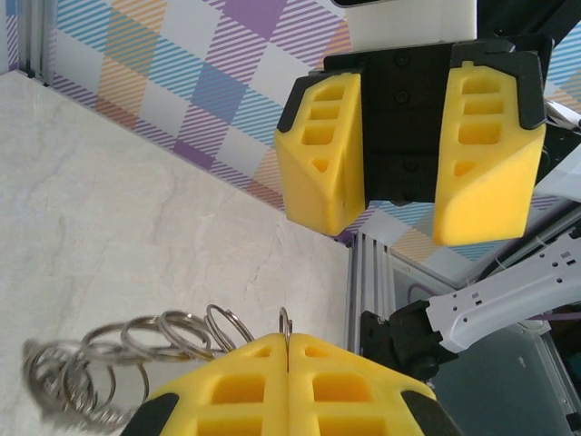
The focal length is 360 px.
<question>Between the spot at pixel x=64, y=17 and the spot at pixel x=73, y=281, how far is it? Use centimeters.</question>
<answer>Roughly 49.4 cm.</answer>
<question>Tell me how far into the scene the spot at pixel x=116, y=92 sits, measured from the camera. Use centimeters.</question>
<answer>Approximately 70.3 cm.</answer>
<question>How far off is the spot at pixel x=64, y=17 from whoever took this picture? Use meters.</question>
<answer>The spot at pixel x=64, y=17 sits about 0.629 m away.</answer>
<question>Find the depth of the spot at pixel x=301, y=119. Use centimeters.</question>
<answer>The depth is 12.4 cm.</answer>
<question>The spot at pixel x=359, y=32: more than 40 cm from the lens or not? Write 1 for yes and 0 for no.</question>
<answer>0</answer>
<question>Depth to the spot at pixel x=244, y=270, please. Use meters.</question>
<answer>Looks like 0.578 m.</answer>
